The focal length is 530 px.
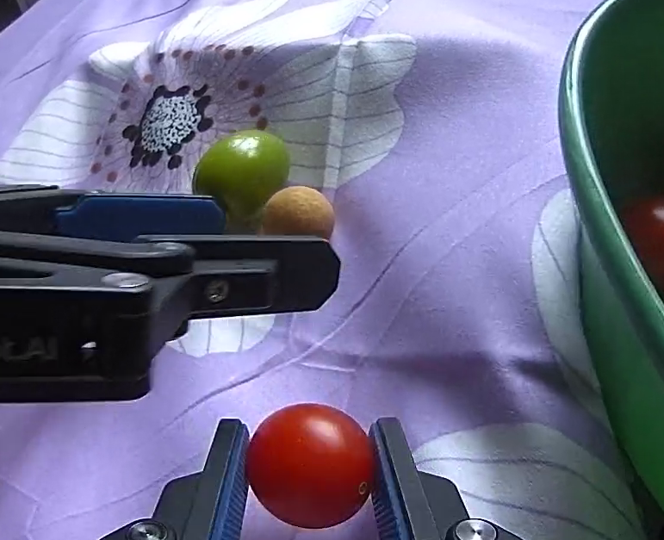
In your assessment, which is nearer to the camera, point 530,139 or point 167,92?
point 530,139

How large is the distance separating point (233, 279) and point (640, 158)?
0.13m

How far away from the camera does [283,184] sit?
0.20 meters

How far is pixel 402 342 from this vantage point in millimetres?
145

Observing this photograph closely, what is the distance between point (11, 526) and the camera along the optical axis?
0.458 feet

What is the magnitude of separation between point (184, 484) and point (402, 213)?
110 millimetres

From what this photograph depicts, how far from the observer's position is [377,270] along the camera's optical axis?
166 mm

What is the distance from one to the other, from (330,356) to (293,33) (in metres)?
0.16

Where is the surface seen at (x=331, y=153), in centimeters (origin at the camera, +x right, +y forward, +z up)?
(0.0, 20.5, 4.6)

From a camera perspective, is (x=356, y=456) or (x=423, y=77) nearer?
(x=356, y=456)

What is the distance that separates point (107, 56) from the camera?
279 mm

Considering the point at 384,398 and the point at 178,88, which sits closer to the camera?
the point at 384,398

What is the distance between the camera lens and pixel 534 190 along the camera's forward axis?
14.3 centimetres

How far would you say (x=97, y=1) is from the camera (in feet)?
1.38

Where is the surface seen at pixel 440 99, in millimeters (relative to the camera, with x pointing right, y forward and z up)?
(41, 192, 65)

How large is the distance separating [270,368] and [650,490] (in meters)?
0.12

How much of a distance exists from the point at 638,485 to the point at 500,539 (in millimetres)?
47

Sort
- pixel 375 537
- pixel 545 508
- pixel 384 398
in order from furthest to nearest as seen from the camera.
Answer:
pixel 384 398, pixel 375 537, pixel 545 508

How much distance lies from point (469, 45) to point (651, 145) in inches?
3.25

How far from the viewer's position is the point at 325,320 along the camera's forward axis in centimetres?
16.9

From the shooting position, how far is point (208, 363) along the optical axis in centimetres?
17.0

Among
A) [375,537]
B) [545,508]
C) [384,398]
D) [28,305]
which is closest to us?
[28,305]

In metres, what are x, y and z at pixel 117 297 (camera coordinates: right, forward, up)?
(-0.031, 0.071, -0.004)
